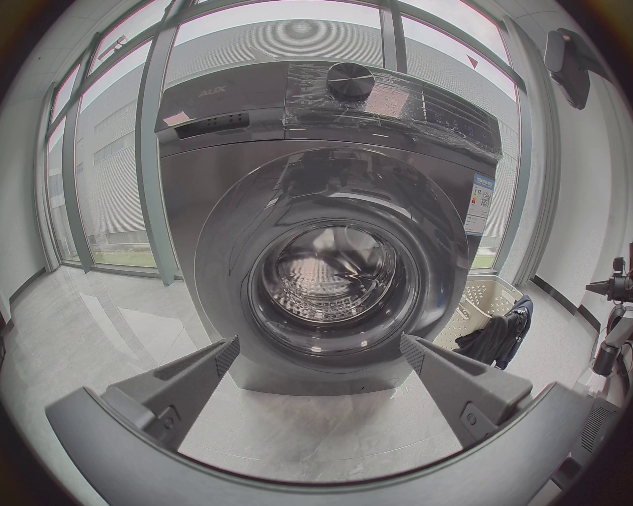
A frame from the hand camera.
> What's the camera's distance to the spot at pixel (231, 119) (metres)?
Around 0.173 m.
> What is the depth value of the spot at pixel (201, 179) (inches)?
Around 8.2 in.
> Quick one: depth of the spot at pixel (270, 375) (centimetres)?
Around 41.3 cm.
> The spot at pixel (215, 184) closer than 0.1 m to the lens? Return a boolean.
False
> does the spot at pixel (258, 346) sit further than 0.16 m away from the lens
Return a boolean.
True
